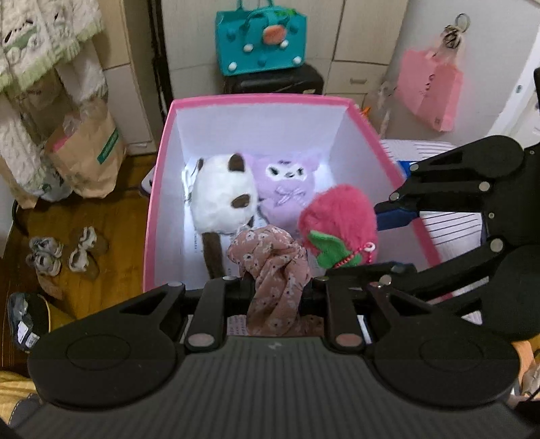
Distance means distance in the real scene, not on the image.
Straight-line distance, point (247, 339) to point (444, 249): 13.6 in.
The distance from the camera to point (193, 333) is 2.5 in.
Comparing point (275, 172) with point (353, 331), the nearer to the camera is point (353, 331).
